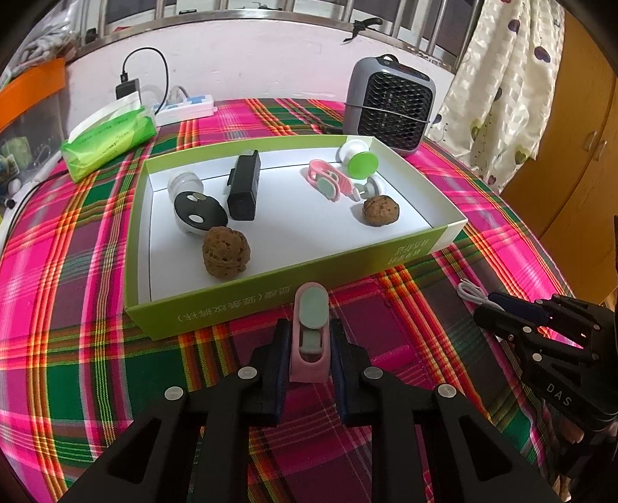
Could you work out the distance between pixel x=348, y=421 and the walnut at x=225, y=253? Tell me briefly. That's roughly 98 mm.
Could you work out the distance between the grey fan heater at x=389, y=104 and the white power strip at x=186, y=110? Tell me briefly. That's roughly 307 mm.
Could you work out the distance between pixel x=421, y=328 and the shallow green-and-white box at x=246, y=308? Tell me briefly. That's roughly 109 mm.
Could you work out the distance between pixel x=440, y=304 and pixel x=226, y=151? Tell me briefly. That's roughly 215 mm.
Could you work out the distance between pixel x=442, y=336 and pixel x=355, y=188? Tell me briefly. That's roughly 144 mm.
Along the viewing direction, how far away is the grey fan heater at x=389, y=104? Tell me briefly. 251 mm or so.
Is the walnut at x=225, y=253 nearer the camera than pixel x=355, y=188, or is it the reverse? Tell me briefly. The walnut at x=225, y=253 is in front.
